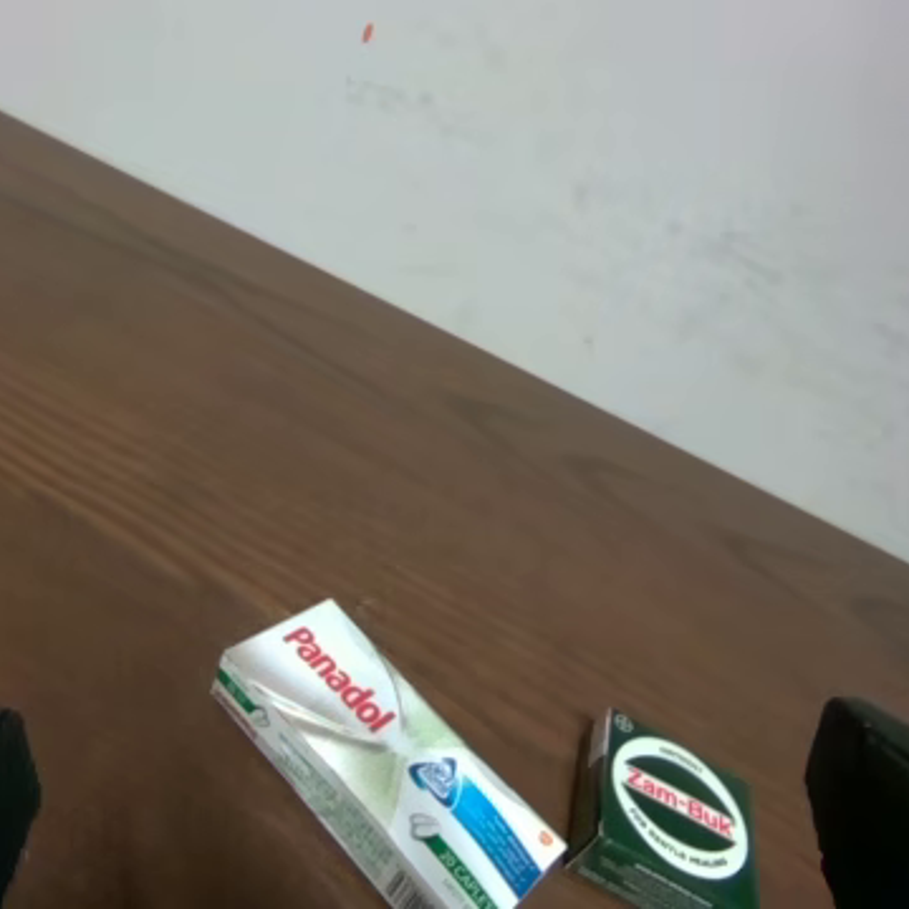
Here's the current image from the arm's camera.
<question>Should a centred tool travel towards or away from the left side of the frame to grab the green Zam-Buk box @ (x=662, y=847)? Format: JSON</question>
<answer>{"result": "away from"}</answer>
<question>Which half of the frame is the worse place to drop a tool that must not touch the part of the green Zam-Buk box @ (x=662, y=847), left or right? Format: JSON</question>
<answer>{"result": "right"}</answer>
